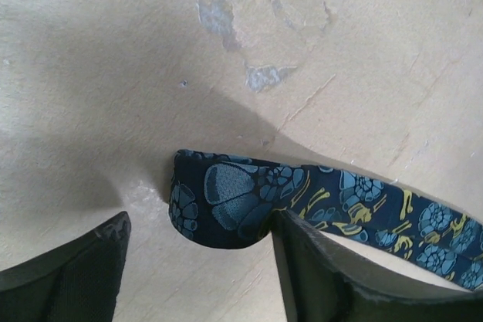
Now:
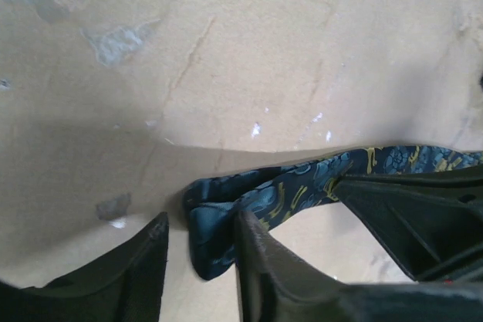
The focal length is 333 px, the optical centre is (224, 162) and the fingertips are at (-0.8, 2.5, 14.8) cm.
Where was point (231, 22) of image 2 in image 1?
[346, 82]
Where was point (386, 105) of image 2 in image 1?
[459, 190]
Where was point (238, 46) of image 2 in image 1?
[345, 103]
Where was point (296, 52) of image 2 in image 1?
[390, 121]
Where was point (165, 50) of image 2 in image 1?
[292, 90]
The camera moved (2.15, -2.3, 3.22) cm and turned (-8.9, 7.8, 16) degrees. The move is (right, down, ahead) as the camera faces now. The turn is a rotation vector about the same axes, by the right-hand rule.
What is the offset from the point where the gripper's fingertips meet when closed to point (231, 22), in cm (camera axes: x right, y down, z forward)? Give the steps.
Same point in image 1: (346, 82)
Lens distortion: small
Corrected for the turn = (346, 82) rotated by (8.9, -7.8, -16) degrees = (268, 4)
Parallax in x = 268 - 231 = 37 px
Pixels from centre = 268 - 224 = 44 px
Depth = (focal length × move right - pixels from centre × move ahead) / parallax = (333 × 2.15 - 44 × 3.22) / 37 = (715.95 - 141.68) / 37 = 574.27 / 37 = 15.5 cm
Right of the camera = (x - centre x) × depth / focal length = (231 - 224) × 15.5 / 333 = 0.3 cm
Down from the camera = (y - centre y) × depth / focal length = (22 - 162) × 15.5 / 333 = -6.5 cm
Offset = (right, down, depth) - fingertips = (0.3, -6.5, 15.5) - (-0.8, 2.5, 14.8) = (1.1, -9.0, 0.7) cm
Would the fingertips close on that exact spot? no
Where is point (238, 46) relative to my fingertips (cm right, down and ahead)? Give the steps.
Same point in image 1: (345, 103)
Lens distortion: small
Corrected for the turn = (345, 103) rotated by (8.9, -7.8, -16) degrees = (273, 26)
Parallax in x = 273 - 238 = 35 px
Pixels from centre = 273 - 224 = 49 px
Depth = (focal length × move right - pixels from centre × move ahead) / parallax = (333 × 2.15 - 49 × 3.22) / 35 = (715.95 - 157.78) / 35 = 558.17 / 35 = 15.9 cm
Right of the camera = (x - centre x) × depth / focal length = (238 - 224) × 15.9 / 333 = 0.7 cm
Down from the camera = (y - centre y) × depth / focal length = (46 - 162) × 15.9 / 333 = -5.5 cm
Offset = (right, down, depth) - fingertips = (0.7, -5.5, 15.9) - (-0.8, 2.5, 14.8) = (1.5, -8.0, 1.1) cm
Would the fingertips close on that exact spot? no
